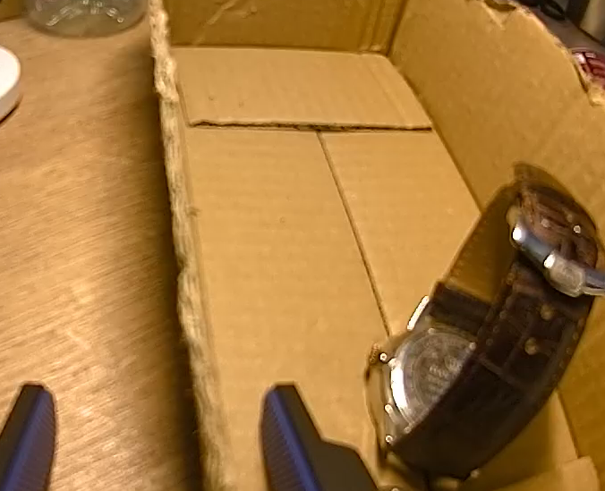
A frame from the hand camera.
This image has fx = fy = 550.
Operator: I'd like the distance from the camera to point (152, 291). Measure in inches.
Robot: About 5.8 in.
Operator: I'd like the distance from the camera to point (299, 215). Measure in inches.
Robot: About 7.0 in.
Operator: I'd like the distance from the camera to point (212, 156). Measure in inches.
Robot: About 7.2 in.
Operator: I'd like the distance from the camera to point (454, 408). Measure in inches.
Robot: About 4.2 in.
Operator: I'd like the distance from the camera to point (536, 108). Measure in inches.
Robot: About 6.7 in.
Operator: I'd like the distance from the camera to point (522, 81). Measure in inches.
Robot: About 6.8 in.
